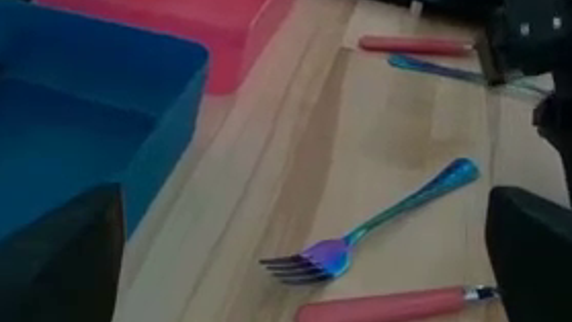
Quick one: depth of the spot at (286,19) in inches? around 25.3 inches
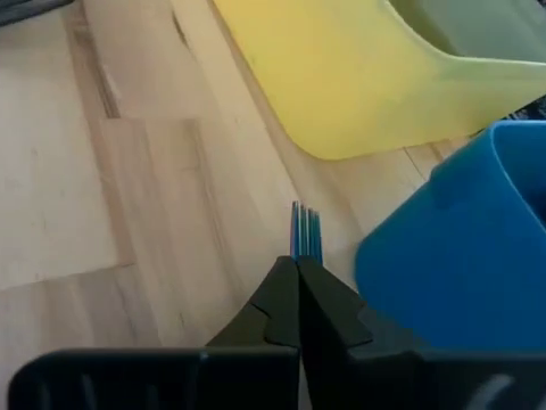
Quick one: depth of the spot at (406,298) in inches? around 4.7 inches
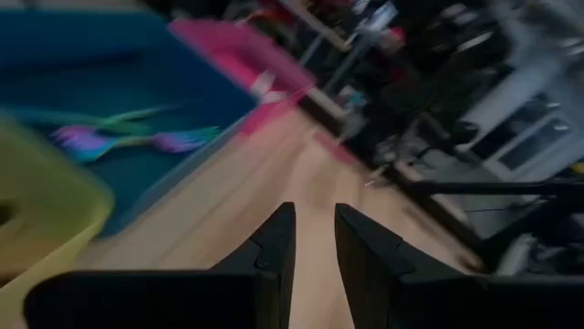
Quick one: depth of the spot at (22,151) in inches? around 6.6 inches
